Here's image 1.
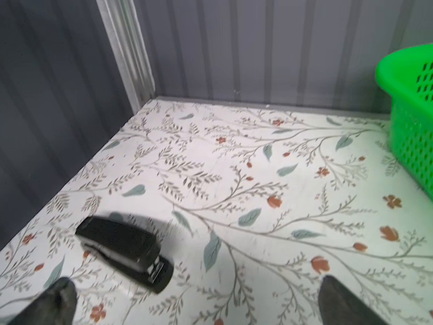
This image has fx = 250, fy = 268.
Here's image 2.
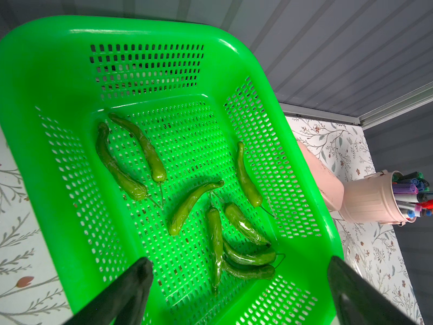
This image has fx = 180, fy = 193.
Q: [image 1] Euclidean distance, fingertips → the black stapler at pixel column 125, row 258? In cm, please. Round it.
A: 13 centimetres
